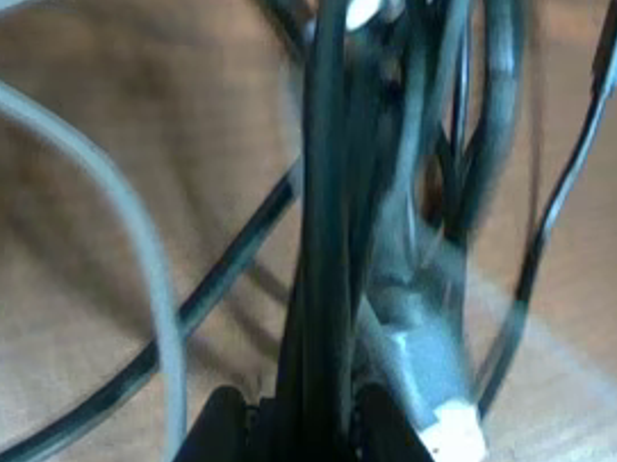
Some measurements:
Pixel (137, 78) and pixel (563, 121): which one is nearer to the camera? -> It looks like pixel (137, 78) is nearer.
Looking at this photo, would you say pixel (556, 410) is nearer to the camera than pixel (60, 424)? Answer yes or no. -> No
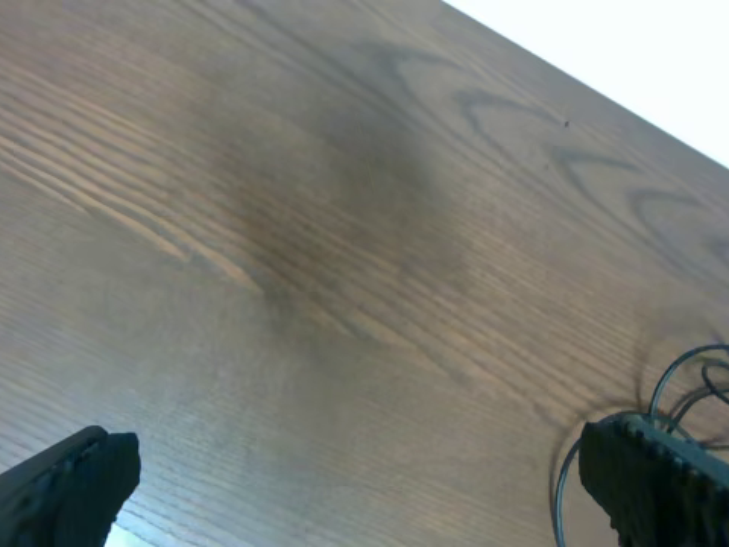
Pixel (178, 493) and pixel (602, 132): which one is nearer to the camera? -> It looks like pixel (178, 493) is nearer.
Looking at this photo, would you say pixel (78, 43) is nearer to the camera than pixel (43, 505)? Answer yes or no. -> No
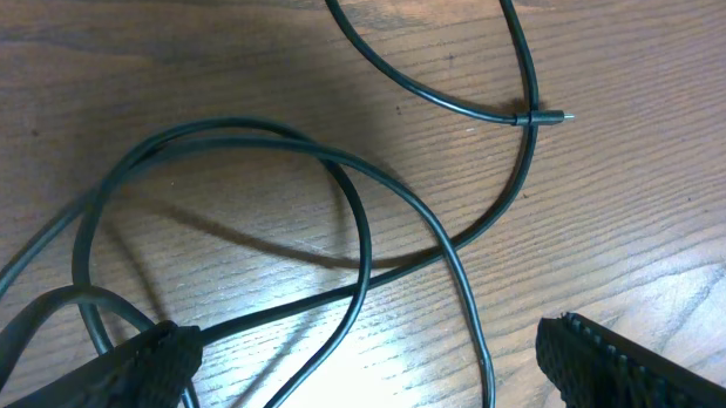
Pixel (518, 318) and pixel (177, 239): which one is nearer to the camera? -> It looks like pixel (177, 239) is nearer.
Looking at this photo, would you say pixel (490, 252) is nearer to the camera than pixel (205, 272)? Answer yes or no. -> No
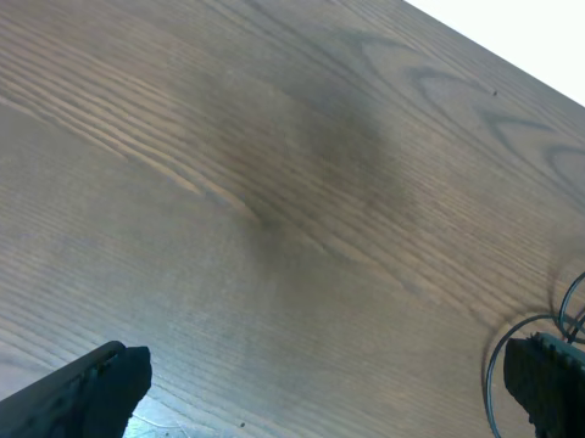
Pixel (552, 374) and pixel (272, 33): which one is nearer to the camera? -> It looks like pixel (552, 374) is nearer.
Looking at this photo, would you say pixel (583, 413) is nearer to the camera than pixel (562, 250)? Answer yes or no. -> Yes
